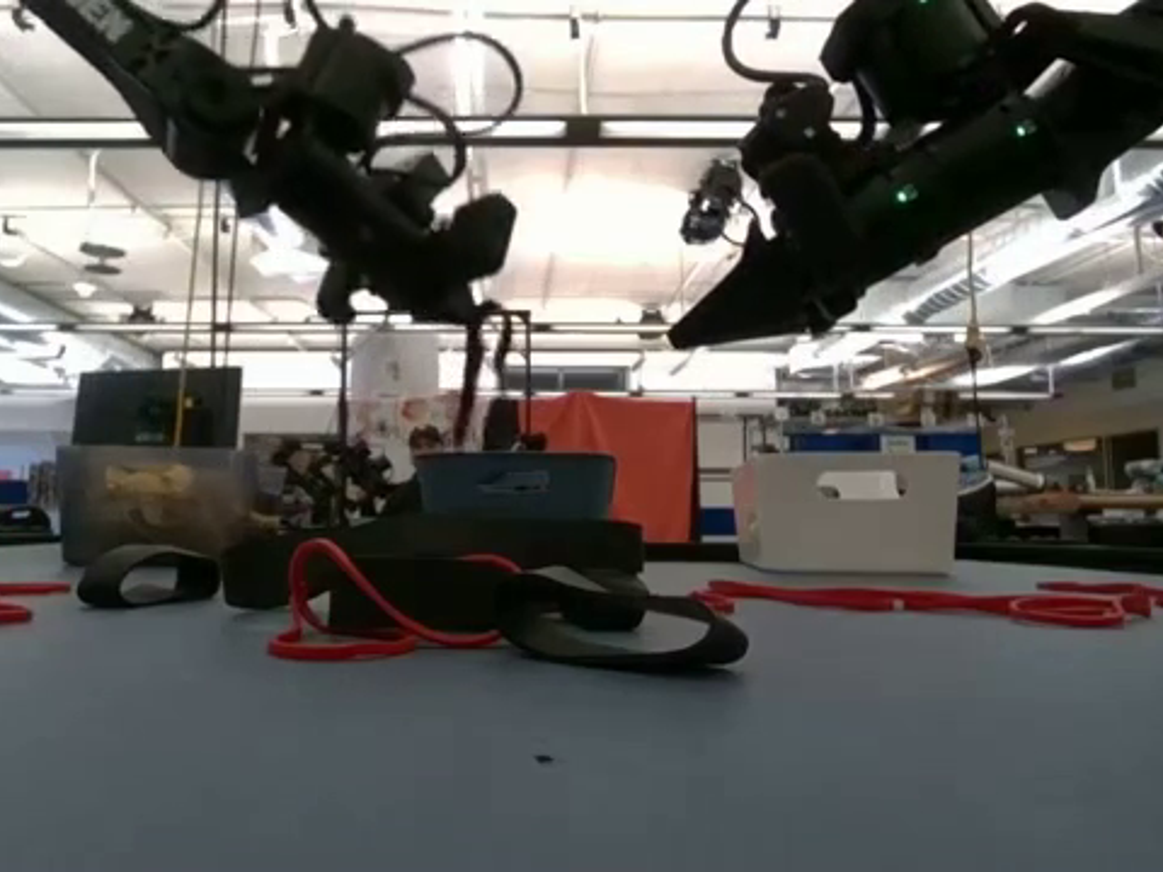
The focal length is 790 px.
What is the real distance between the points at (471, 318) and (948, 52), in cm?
35.1
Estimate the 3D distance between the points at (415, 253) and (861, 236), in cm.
31.0
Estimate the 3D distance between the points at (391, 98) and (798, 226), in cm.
31.9
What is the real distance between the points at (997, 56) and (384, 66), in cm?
36.0
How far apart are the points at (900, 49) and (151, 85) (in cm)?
41.5
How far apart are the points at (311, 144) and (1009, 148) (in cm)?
38.8
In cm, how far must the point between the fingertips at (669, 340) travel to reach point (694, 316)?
2.2
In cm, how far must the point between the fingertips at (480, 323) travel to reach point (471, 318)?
2.5
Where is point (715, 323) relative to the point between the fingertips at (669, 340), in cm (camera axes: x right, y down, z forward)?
2.1, -0.7, -2.2
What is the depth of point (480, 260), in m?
0.52
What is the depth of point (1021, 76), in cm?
40.2
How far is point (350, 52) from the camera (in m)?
0.53
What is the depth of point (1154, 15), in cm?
36.9
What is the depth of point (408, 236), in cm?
55.9
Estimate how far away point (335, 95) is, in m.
0.52
